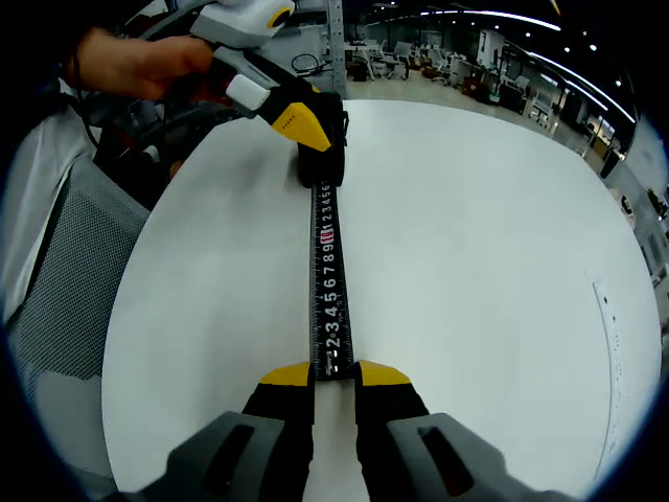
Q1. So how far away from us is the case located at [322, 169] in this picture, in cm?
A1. Approximately 19.6 cm.

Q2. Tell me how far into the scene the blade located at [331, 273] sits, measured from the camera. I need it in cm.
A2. Roughly 15.0 cm from the viewpoint.

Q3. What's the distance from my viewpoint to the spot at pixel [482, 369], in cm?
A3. That's 11.6 cm.

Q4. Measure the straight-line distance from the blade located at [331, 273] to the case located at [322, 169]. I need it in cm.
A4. Roughly 10.4 cm in a straight line.

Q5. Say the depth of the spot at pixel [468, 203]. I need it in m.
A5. It's roughly 0.199 m from the lens.

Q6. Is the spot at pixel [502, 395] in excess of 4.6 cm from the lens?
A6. Yes.

